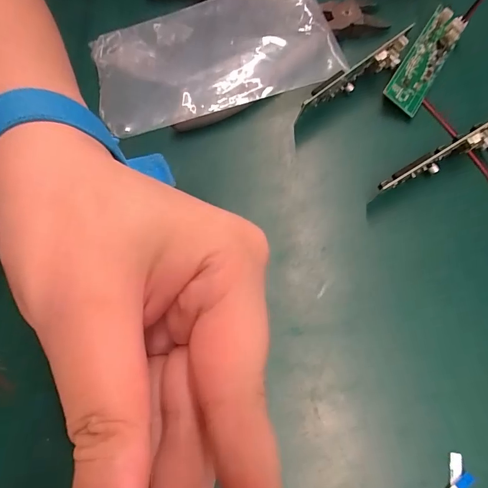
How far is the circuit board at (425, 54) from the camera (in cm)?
21.1
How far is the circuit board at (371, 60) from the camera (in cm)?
20.2
